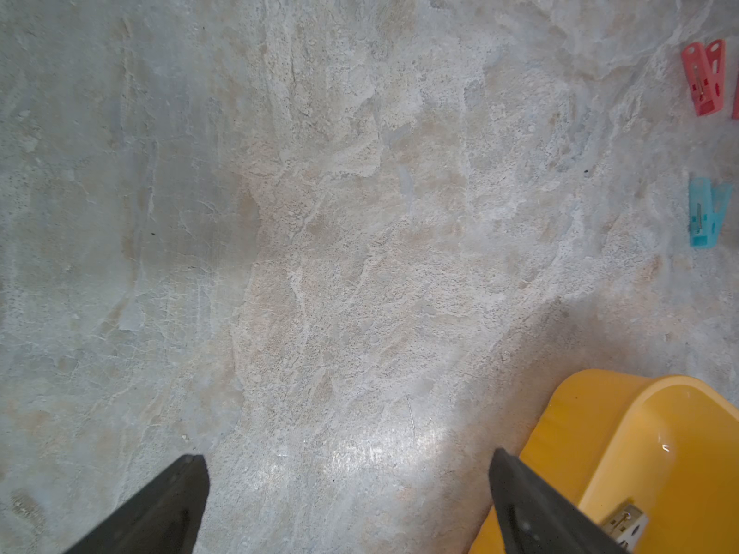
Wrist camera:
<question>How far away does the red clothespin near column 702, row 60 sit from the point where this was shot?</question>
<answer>Approximately 25.8 cm</answer>
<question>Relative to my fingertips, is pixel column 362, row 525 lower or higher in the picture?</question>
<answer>Lower</answer>
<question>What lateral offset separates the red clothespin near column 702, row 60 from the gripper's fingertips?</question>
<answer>29.0 cm to the right</answer>
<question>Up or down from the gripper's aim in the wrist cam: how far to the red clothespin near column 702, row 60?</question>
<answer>12.8 cm up</answer>
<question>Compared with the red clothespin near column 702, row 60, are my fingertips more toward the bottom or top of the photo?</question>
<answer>Bottom</answer>
